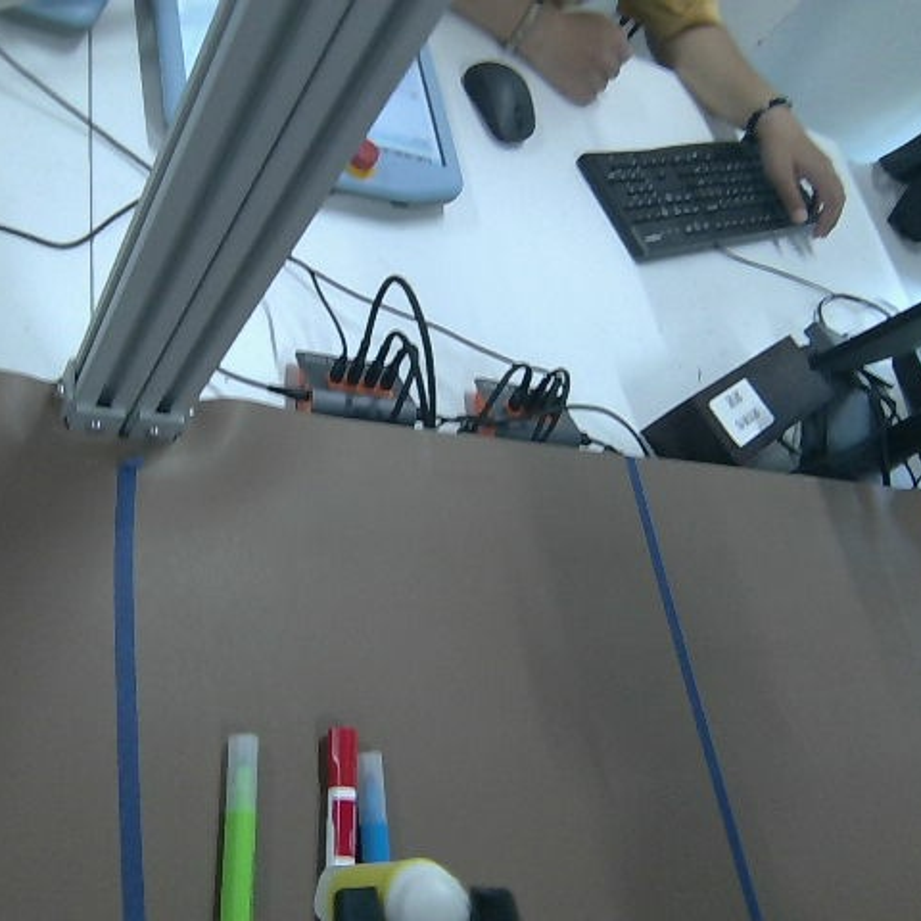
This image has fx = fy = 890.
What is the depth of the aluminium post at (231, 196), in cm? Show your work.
True size ≈ 6.6 cm
Opposite edges: (159, 152), (298, 238)
Apparent size = √((298 − 159)² + (238 − 152)²) = 163 px
Depth = focal length × true size / apparent size = 890 × 6.6 / 163 = 36.0 cm
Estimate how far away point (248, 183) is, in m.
0.350
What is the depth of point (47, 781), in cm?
41.2
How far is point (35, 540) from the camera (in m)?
0.458
